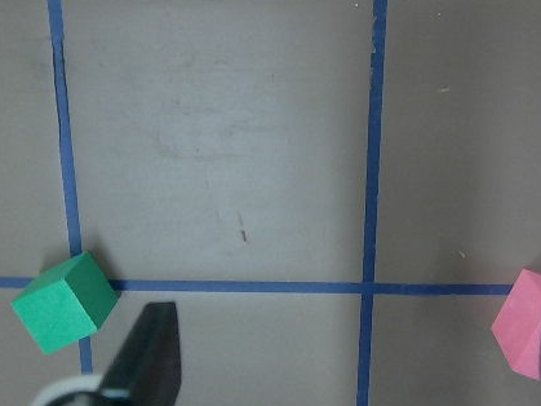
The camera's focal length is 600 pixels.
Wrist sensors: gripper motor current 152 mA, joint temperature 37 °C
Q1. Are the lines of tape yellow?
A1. No, they're blue.

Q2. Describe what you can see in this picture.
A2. A green cube and a partly visible pink block sit on a grey surface marked with blue lines, with a dark gripper part at the bottom edge.

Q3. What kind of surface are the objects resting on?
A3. They are on a flat, scuffed grey surface.

Q4. Looking at this photo, what's the depth of the green foam cube at pixel (63, 300)?
A4. 46.5 cm

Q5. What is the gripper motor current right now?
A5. 152 mA

